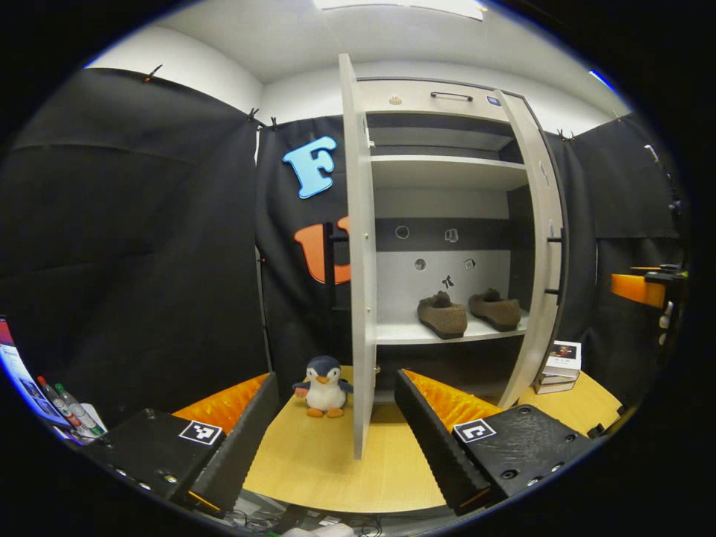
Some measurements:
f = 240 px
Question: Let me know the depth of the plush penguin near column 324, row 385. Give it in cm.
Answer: 60.5 centimeters

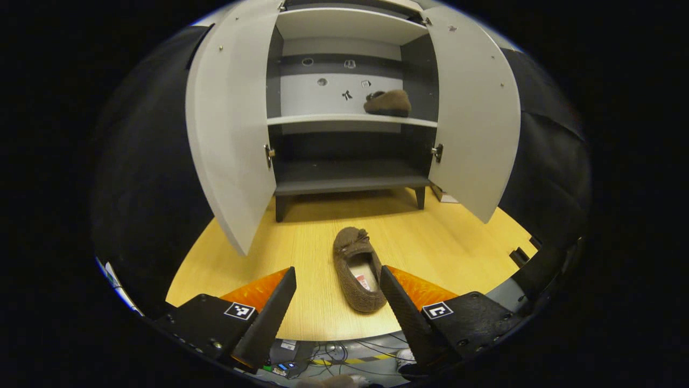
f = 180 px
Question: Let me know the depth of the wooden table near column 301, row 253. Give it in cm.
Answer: 37.8 centimeters

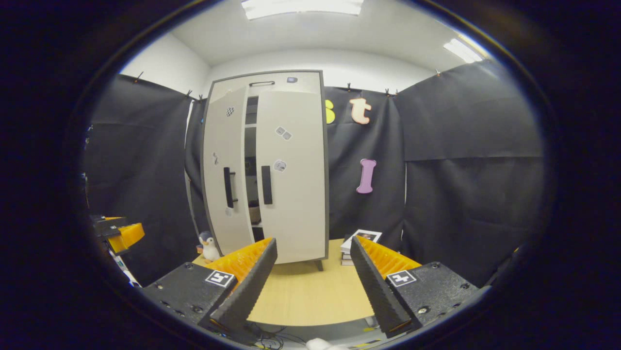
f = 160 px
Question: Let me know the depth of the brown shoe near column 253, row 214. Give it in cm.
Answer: 57.2 centimeters

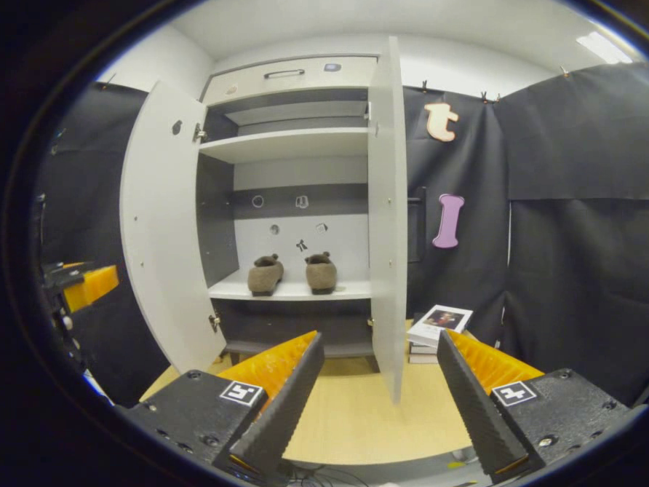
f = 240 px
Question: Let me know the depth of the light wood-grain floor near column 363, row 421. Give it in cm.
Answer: 42.2 centimeters

